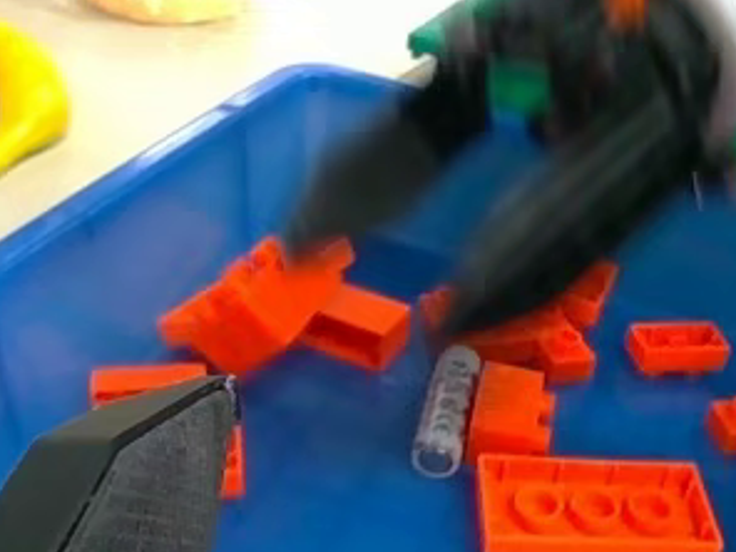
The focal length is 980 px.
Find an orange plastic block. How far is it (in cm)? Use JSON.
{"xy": [548, 510], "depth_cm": 25.0}
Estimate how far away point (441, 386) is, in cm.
27.7
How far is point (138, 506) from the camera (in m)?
0.08
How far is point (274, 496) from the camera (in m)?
0.26
